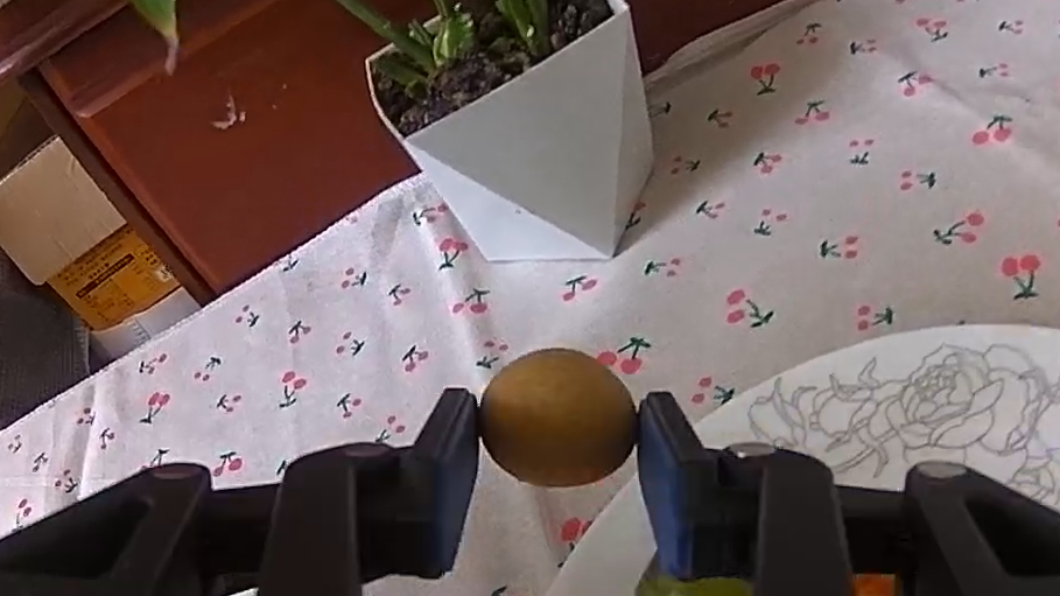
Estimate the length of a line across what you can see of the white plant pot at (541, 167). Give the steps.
Physical size ≈ 7.8 cm
Opposite edges: (450, 209), (642, 89)
Size in the image = sqrt((642 - 450)^2 + (209 - 89)^2) = 226 px
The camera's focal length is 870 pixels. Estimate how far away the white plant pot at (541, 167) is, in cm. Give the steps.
Depth = focal length * physical size / size in the image = 870 * 7.8 / 226 = 30.0 cm
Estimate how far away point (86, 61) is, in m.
0.312
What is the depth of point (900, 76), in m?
0.321
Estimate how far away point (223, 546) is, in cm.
8.5
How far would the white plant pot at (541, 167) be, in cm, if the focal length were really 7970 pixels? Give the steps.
Depth = focal length * physical size / size in the image = 7970 * 7.8 / 226 = 275.1 cm
